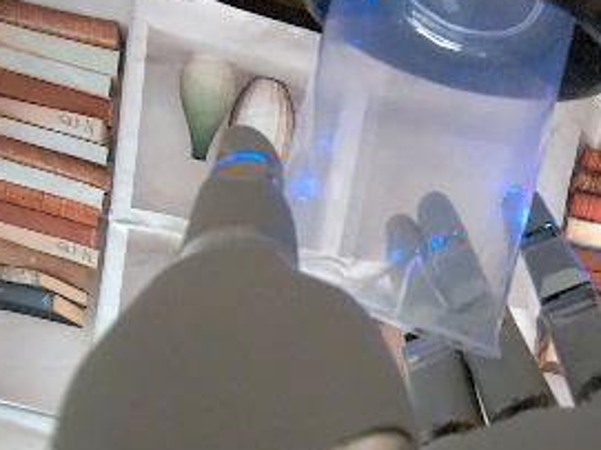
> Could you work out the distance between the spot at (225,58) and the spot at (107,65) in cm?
10.0 centimeters
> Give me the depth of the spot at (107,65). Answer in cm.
48.6 centimeters
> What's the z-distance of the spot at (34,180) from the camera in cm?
51.4 centimeters
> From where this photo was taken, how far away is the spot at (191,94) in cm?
47.7 centimeters
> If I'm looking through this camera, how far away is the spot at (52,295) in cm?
51.3 centimeters
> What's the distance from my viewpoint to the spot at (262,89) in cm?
47.0 centimeters
